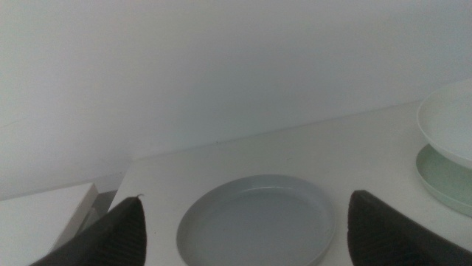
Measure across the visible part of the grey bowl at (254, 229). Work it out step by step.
Real span ~ 18.9 cm
Edge pixels: (181, 220), (335, 220)
Span in the image = 335 - 181 = 154 px
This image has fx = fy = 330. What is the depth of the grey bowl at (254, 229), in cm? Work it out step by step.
Distance = focal length * real span / span in the image = 330 * 18.9 / 154 = 40.5 cm
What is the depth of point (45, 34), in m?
0.555
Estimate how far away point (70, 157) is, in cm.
64.8
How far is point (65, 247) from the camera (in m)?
0.084
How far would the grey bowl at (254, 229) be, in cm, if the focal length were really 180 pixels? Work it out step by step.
Distance = focal length * real span / span in the image = 180 * 18.9 / 154 = 22.1 cm
